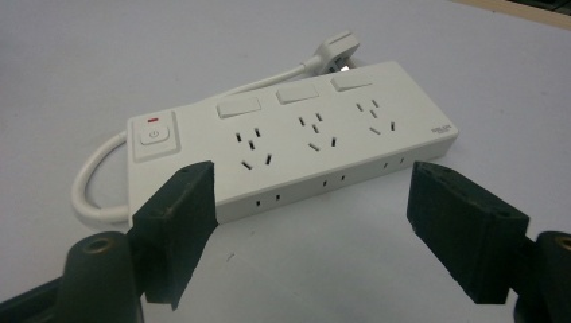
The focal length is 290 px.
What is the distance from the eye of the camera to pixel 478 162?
0.211 m

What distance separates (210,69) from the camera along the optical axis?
0.273 metres

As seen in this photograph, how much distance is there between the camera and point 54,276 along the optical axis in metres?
0.164

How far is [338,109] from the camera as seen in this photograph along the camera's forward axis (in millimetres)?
207

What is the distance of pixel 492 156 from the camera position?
0.214m

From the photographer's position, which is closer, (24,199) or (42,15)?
(24,199)

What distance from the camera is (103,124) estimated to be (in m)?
0.232

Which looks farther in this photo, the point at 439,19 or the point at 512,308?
the point at 439,19

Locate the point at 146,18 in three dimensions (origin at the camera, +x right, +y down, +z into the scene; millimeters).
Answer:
(-156, -160, 326)

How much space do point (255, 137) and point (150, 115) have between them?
3.07 inches

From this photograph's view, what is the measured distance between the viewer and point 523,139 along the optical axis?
8.82 inches

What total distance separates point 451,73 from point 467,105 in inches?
1.70

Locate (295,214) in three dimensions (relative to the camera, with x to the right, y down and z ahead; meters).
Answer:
(0.007, 0.034, 0.187)

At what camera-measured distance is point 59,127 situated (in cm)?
23.0

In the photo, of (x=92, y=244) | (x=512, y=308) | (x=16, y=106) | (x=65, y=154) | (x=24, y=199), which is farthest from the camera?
(x=16, y=106)

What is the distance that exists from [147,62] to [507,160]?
316 millimetres

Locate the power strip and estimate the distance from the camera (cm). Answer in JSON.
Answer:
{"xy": [296, 141], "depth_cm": 19.0}

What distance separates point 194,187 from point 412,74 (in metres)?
0.252
